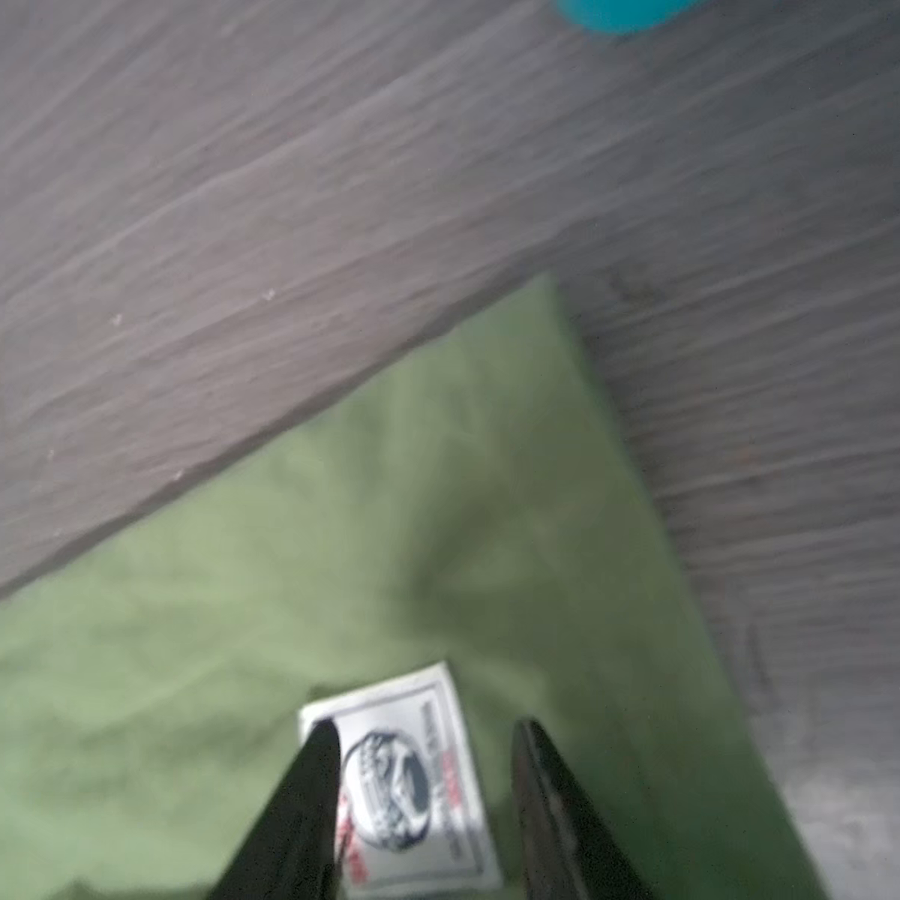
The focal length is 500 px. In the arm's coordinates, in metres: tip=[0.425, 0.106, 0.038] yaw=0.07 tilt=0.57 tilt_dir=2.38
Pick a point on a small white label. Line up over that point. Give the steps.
Small white label: pixel (413, 835)
Spot straight below the gripper: (468, 685)
Offset right in the picture: about -0.014 m
Offset up in the picture: about -0.036 m
Picture right, in the arm's axes = (cos(yaw), sin(yaw)) = (cos(0.07), sin(0.07)) = (0.998, 0.070)
Picture up, in the arm's axes = (-sin(yaw), cos(yaw)) = (-0.070, 0.998)
Move = offset right * picture right + offset up * picture up = -0.014 * (0.998, 0.070) + (-0.036) * (-0.070, 0.998) = (-0.011, -0.037) m
Target = tip + move = (0.425, 0.106) + (-0.011, -0.037) = (0.414, 0.069) m
Distance to move = sqrt((-0.011)^2 + (-0.037)^2) = 0.039 m
Lined up before the move (within 0.02 m)? 0.039 >= 0.02, so no
